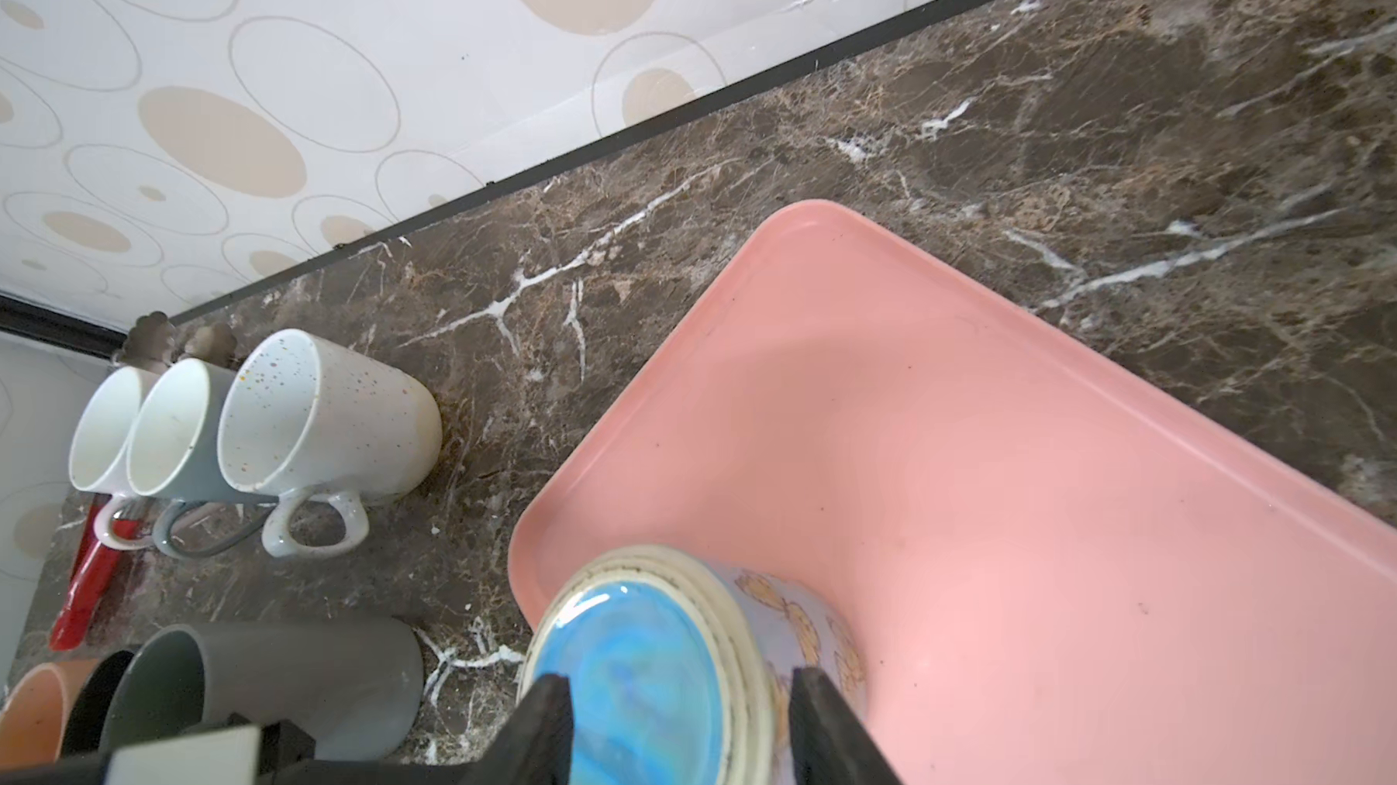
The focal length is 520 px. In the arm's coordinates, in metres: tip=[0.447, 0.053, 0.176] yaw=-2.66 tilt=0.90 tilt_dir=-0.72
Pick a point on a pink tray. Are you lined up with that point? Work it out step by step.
Pink tray: at (1139, 621)
Where the gripper would land if lowered straight down: (742, 672)
Error right in the image ≈ 0.115 m
Error up in the image ≈ 0.008 m
Image right, in the arm's axes = (cos(yaw), sin(yaw)) = (cos(-2.66), sin(-2.66)) = (-0.886, -0.463)
Image up, in the arm's axes = (-sin(yaw), cos(yaw)) = (0.463, -0.886)
Move = error right × image right + error up × image up = 0.115 × (-0.886, -0.463) + 0.008 × (0.463, -0.886) = (-0.098, -0.060) m
New position = tip + move = (0.447, 0.053) + (-0.098, -0.060) = (0.349, -0.007) m
Distance to move = √((-0.098)² + (-0.060)²) = 0.115 m
Lined up (within 0.02 m)? 0.115 ≥ 0.02, so no
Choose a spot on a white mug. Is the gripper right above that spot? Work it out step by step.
White mug: at (332, 430)
Where the gripper would land if lowered straight down: (742, 672)
Error right in the image ≈ -0.242 m
Error up in the image ≈ 0.102 m
Image right, in the arm's axes = (cos(yaw), sin(yaw)) = (cos(-2.66), sin(-2.66)) = (-0.886, -0.463)
Image up, in the arm's axes = (-sin(yaw), cos(yaw)) = (0.463, -0.886)
Move = error right × image right + error up × image up = -0.242 × (-0.886, -0.463) + 0.102 × (0.463, -0.886) = (0.262, 0.022) m
New position = tip + move = (0.447, 0.053) + (0.262, 0.022) = (0.709, 0.075) m
Distance to move = √(0.262² + 0.022²) = 0.263 m
Lined up (within 0.02 m)? 0.263 ≥ 0.02, so no
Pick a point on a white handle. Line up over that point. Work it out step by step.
White handle: at (281, 543)
Where the gripper would land if lowered straight down: (742, 672)
Error right in the image ≈ -0.262 m
Error up in the image ≈ 0.045 m
Image right, in the arm's axes = (cos(yaw), sin(yaw)) = (cos(-2.66), sin(-2.66)) = (-0.886, -0.463)
Image up, in the arm's axes = (-sin(yaw), cos(yaw)) = (0.463, -0.886)
Move = error right × image right + error up × image up = -0.262 × (-0.886, -0.463) + 0.045 × (0.463, -0.886) = (0.253, 0.081) m
New position = tip + move = (0.447, 0.053) + (0.253, 0.081) = (0.700, 0.134) m
Distance to move = √(0.253² + 0.081²) = 0.266 m
Lined up before moving (within 0.02 m)? 0.266 ≥ 0.02, so no
